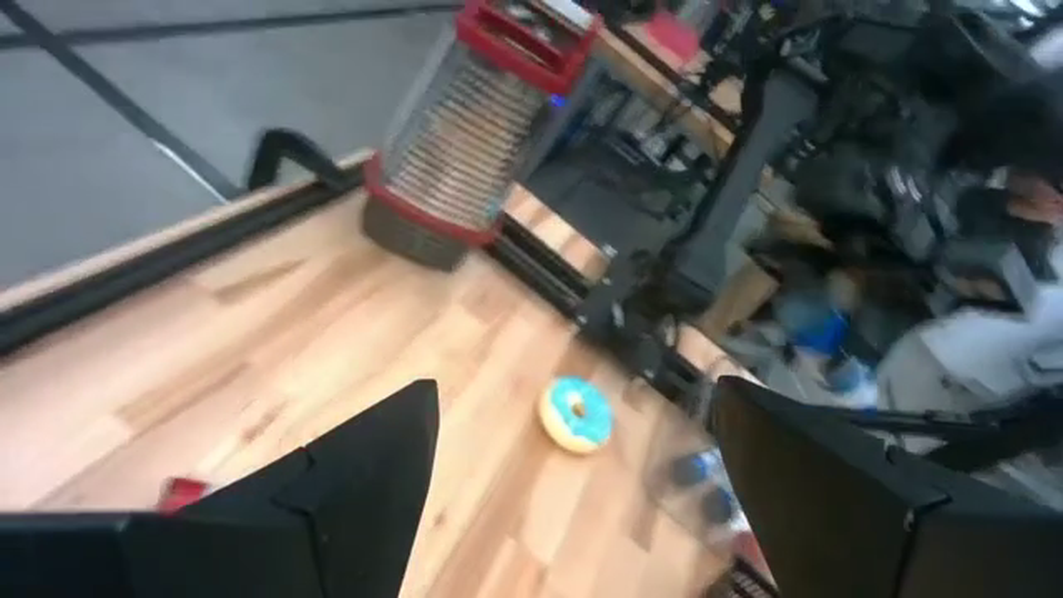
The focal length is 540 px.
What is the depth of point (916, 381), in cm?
369.7
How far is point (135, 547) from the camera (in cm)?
3.5
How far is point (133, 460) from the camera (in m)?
0.352
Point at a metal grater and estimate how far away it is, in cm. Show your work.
Pixel: (507, 60)
Edge pixels: (414, 89), (527, 149)
Size in pixels = √((527 - 414)² + (149 - 89)²) = 128 px
True size ≈ 12.0 cm
Depth = focal length · true size / size in pixels = 540 · 12.0 / 128 = 50.6 cm
